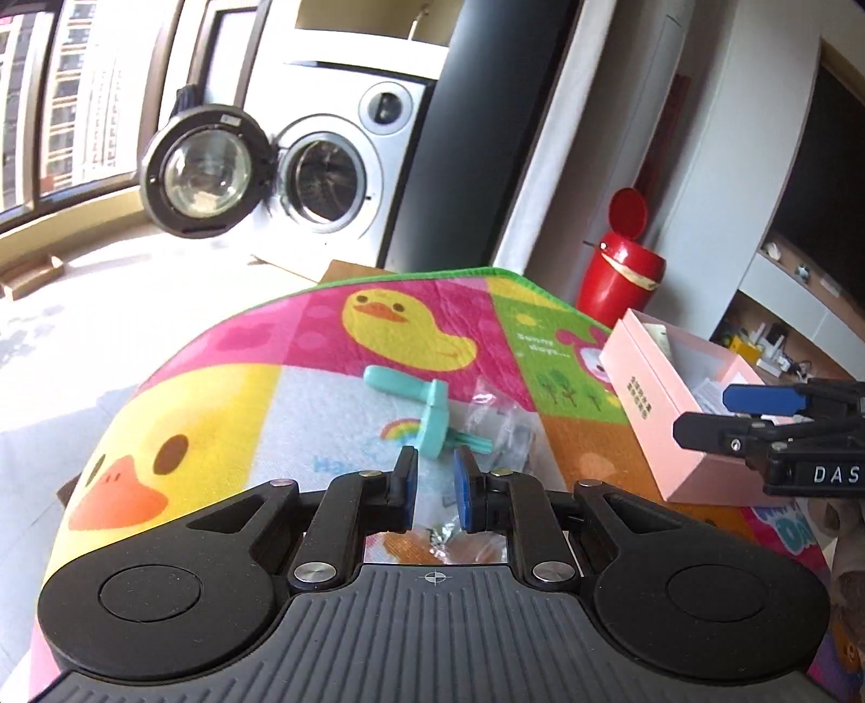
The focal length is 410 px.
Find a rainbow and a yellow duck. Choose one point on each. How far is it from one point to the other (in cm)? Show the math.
Rainbow: at (404, 428), depth ≈ 25.1 cm
Yellow duck: at (392, 323), depth ≈ 35.6 cm
Difference in the image plane ≈ 7.7 cm
Depth difference = 35.6 - 25.1 = 10.5 cm
Distance = sqrt(difference in the image plane^2 + depth difference^2) = sqrt(7.7^2 + 10.5^2) = 13.0 cm
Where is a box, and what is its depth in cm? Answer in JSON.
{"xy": [653, 391], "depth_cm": 31.6}
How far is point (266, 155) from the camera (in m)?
1.28
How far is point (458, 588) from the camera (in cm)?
5.5
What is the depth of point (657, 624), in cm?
4.3
